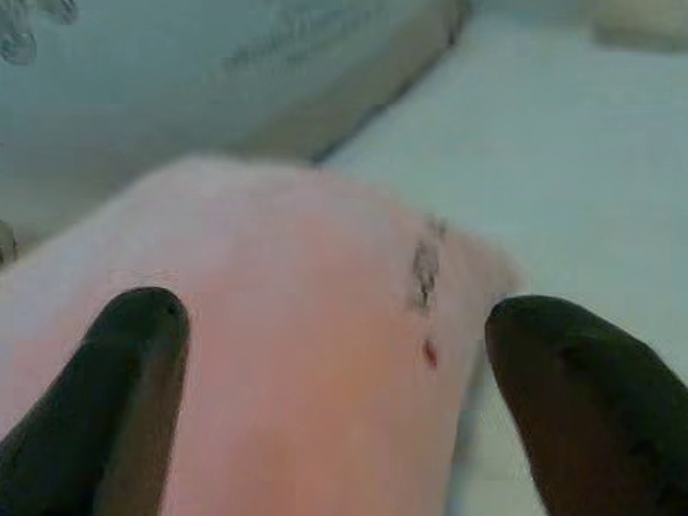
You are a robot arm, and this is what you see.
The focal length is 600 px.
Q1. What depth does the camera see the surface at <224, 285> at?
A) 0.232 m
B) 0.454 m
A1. A) 0.232 m

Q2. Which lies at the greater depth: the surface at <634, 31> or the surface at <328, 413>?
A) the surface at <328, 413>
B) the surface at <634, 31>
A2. B) the surface at <634, 31>

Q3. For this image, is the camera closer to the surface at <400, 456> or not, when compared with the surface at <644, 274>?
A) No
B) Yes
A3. B) Yes

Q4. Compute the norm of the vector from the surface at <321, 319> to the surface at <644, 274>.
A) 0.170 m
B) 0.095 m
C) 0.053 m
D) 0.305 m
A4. D) 0.305 m

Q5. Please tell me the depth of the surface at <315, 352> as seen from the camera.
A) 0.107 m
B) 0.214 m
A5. B) 0.214 m

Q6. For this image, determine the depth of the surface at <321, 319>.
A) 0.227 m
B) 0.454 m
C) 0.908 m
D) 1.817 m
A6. A) 0.227 m

